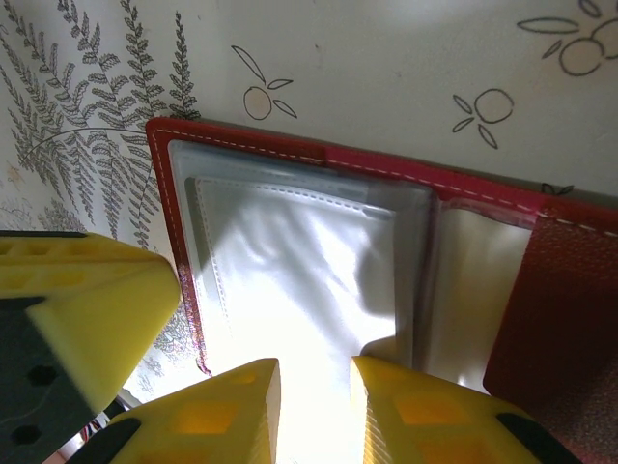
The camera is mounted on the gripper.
**Question:** Quick check: how far is the spot at pixel (416, 28) from the spot at pixel (19, 370)? [mm] Leave out the unit.
**Answer:** 113

**Question:** the camera and the spot at pixel (19, 370) less than 180 millimeters apart? Answer yes or no.
**Answer:** yes

**Question:** What is the direct line distance between the spot at pixel (182, 49) and the spot at pixel (376, 175)? [mm] Leave out the unit.
**Answer:** 62

**Question:** How far is the spot at pixel (263, 54) from where the picture was taken? [mm] Leave out the unit.
**Answer:** 83

